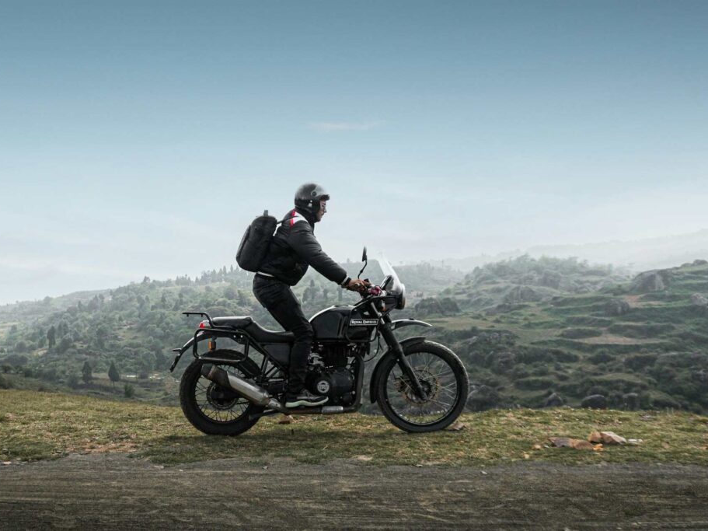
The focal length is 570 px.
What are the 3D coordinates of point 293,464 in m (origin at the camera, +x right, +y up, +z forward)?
(-0.73, -2.41, 6.94)

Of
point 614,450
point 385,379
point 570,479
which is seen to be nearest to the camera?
point 570,479

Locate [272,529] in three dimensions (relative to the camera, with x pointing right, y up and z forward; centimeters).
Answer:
(-71, -231, 501)

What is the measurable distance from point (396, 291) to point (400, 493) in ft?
12.4

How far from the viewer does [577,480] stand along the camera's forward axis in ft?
20.8

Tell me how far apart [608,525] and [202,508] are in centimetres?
374

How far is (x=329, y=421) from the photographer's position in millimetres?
9651

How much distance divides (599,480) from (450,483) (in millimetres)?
1677

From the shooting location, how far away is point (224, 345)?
9.85 metres

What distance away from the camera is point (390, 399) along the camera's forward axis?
8902 mm

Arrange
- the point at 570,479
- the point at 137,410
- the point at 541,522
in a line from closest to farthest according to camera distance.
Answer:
the point at 541,522, the point at 570,479, the point at 137,410

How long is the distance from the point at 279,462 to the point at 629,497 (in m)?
3.89

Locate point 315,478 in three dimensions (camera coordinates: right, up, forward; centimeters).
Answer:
(-42, -237, 637)

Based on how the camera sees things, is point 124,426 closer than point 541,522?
No

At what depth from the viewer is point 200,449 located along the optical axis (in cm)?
769

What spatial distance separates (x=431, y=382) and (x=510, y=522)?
12.9ft

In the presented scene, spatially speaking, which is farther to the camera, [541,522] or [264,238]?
[264,238]

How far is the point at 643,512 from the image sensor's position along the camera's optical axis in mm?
5461

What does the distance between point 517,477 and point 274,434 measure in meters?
3.77

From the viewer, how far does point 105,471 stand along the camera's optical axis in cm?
666

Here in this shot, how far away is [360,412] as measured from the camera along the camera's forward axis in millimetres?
10367

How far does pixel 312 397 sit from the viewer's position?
28.7 feet

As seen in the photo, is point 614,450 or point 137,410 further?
point 137,410
